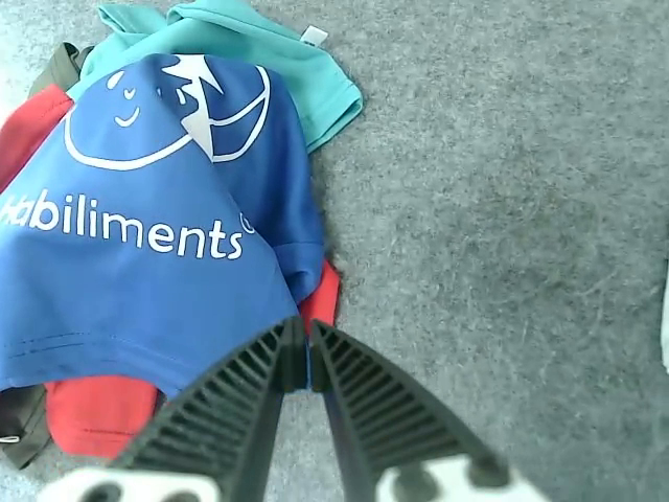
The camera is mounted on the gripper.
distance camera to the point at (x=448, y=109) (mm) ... 318
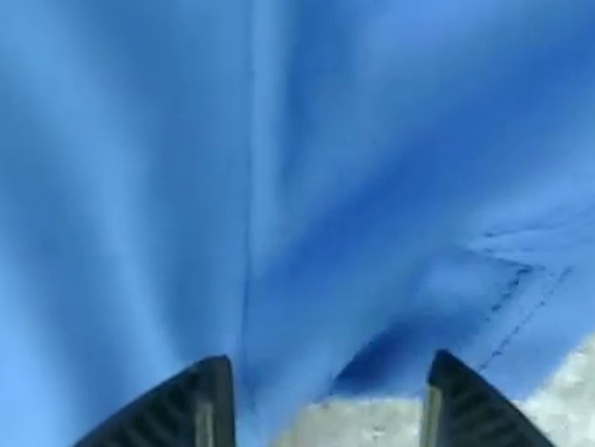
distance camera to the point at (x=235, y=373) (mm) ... 137
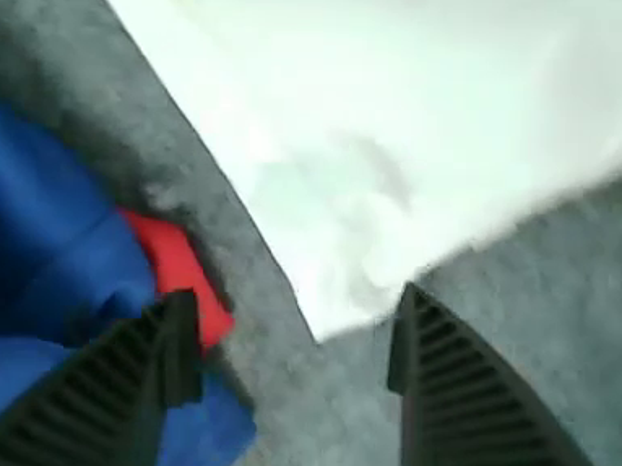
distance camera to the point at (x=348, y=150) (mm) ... 207
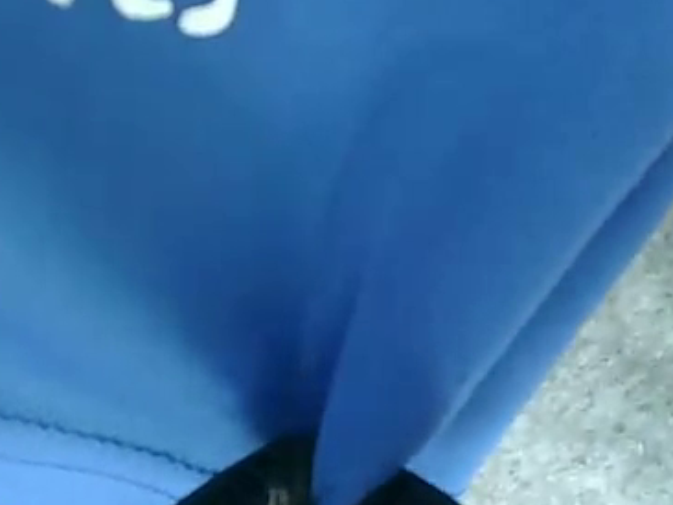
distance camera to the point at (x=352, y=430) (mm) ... 130
